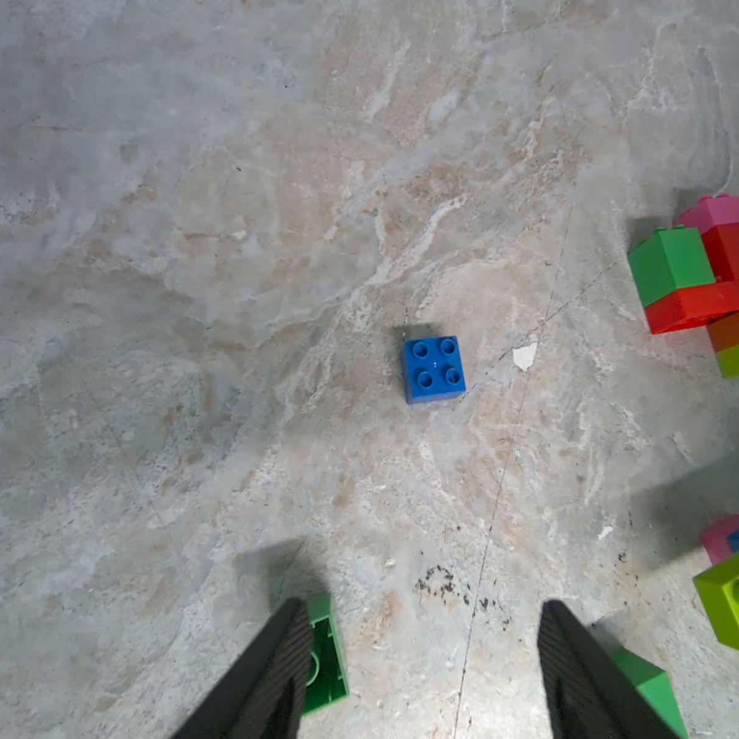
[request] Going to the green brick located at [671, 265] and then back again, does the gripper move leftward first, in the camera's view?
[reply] No.
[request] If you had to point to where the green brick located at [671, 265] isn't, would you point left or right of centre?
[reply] Left.
